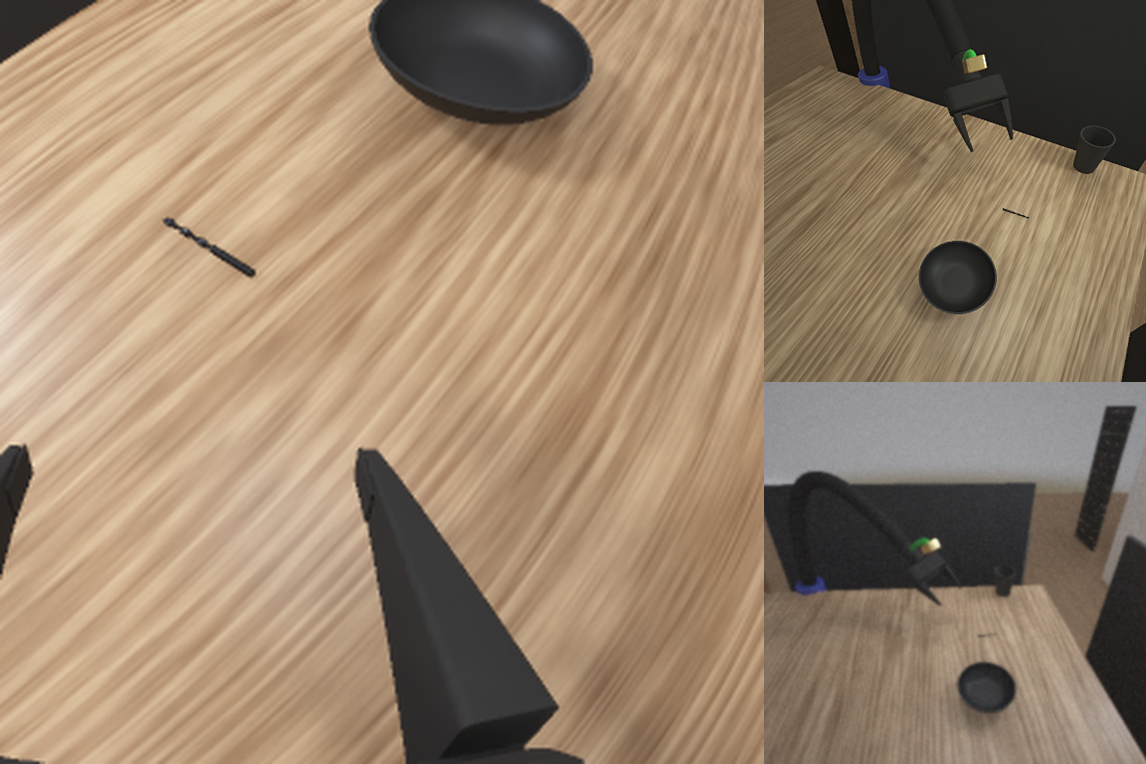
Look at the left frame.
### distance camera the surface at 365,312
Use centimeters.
26.0 centimeters

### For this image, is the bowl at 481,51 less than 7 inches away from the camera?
No

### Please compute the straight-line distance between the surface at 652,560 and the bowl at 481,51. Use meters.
0.296 meters

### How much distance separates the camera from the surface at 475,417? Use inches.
9.6 inches

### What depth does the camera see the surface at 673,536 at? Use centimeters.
23.1 centimeters

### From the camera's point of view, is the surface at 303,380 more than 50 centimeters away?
No

